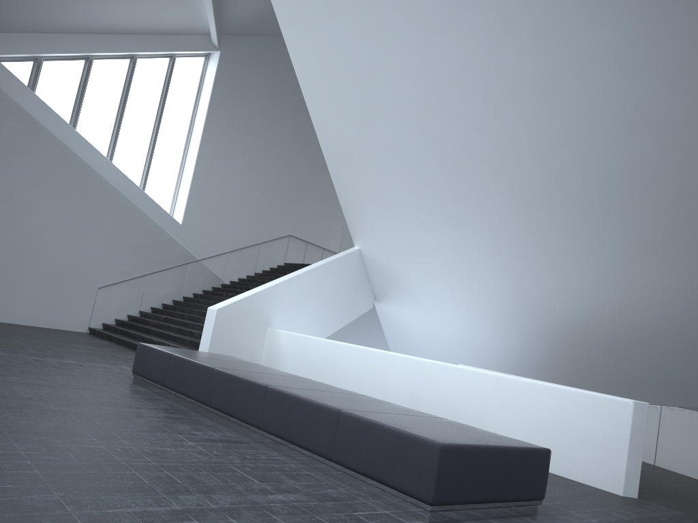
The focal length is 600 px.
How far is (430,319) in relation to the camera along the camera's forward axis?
16232mm

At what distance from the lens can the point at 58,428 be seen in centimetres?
504

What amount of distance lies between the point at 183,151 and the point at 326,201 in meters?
7.19

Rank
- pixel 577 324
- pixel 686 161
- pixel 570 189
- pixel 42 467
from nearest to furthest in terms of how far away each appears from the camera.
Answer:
1. pixel 42 467
2. pixel 686 161
3. pixel 570 189
4. pixel 577 324

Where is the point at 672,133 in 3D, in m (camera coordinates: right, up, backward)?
(3.89, 1.54, -7.27)

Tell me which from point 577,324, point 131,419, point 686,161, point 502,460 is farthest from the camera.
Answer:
point 577,324

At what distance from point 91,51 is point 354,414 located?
14709mm

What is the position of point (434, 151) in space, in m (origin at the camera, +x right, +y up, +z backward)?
(1.59, 2.05, -11.26)

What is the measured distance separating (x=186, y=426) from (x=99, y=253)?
39.4ft

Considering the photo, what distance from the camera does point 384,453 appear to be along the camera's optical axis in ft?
15.4

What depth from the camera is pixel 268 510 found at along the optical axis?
154 inches

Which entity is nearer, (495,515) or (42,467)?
(42,467)

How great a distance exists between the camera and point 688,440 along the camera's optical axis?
10.1m

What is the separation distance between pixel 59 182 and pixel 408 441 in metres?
14.1

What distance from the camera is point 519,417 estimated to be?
8.10 m

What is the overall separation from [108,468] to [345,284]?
40.5 feet

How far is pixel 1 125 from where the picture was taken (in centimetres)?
1439

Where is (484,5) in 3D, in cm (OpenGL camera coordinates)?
(185, 349, -823)

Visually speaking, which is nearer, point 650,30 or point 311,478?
point 311,478

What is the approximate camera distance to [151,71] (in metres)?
18.4

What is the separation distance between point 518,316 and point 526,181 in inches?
149

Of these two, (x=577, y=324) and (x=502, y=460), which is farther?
(x=577, y=324)

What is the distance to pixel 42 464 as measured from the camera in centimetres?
398
